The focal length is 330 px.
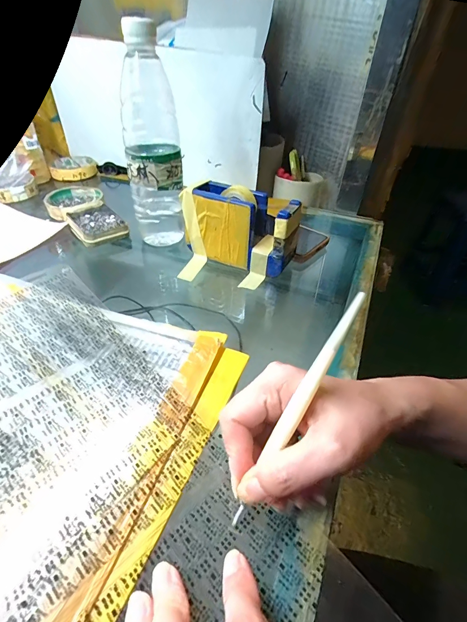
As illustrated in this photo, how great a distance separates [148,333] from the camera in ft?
0.983

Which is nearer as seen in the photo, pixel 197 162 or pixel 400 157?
pixel 400 157

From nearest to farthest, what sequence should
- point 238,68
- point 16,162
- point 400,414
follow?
1. point 400,414
2. point 238,68
3. point 16,162

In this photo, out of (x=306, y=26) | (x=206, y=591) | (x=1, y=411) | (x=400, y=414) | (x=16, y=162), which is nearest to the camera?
(x=206, y=591)

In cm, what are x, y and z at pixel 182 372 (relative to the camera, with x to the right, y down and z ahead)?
(-4.2, 5.0, 26.6)

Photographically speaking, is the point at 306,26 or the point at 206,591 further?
the point at 306,26

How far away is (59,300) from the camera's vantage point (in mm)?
332

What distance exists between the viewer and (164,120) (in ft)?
1.240

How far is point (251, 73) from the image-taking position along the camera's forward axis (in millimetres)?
444

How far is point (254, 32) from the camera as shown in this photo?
488 mm

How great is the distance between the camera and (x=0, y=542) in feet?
0.574

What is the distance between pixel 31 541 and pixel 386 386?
0.223m

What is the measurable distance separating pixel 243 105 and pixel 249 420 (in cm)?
46.7

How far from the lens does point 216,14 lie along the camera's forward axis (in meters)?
0.503

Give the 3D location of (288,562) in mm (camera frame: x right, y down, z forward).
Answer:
(30, 137, 178)

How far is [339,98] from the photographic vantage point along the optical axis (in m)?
0.523

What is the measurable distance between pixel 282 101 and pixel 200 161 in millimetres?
177

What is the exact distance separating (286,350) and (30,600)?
42.5 centimetres

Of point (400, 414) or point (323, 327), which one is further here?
point (323, 327)

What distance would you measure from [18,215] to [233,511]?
516 mm

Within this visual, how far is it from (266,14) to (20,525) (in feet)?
2.091

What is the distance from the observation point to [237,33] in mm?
501

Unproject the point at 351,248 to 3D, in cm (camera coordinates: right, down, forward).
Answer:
(19.8, -10.5, 54.6)
